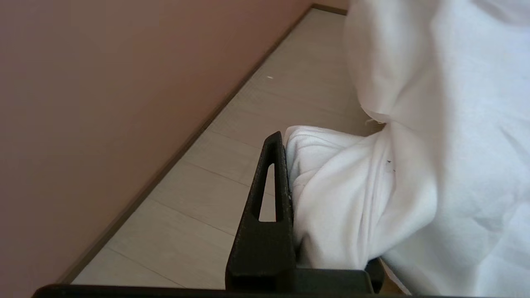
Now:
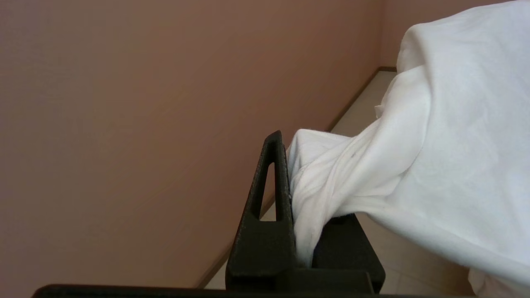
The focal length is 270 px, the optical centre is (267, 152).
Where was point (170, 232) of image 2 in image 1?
[47, 183]
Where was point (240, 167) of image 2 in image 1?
[143, 101]
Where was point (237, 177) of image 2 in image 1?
[139, 114]
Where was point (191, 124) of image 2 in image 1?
[58, 40]
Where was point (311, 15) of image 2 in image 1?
out of view
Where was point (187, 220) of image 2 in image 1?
[72, 167]
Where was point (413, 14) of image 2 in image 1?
out of view
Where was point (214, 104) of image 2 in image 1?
[94, 14]
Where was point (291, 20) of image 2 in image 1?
out of view
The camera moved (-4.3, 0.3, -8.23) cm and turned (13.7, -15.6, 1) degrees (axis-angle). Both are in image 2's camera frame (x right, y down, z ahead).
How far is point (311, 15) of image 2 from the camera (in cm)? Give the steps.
Match in image 1: out of view, so can't triangulate
Depth ~ 104.9 cm
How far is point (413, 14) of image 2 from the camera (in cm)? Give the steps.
Match in image 1: out of view, so can't triangulate
Depth ~ 204.8 cm
